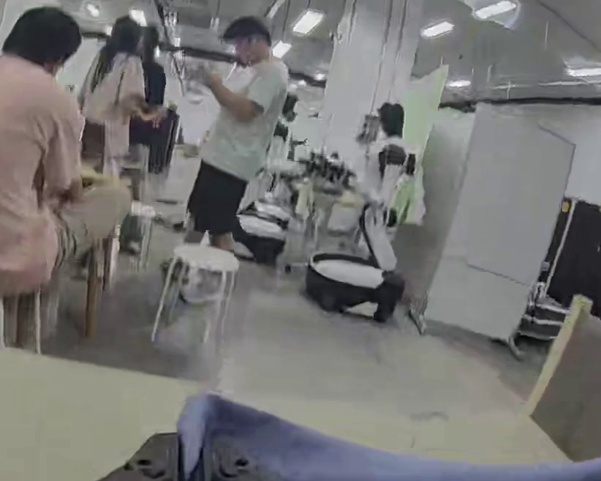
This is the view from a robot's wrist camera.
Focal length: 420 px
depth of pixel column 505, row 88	7.0 m
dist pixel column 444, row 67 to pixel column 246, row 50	2.2 m
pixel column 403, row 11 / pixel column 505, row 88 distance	2.9 m
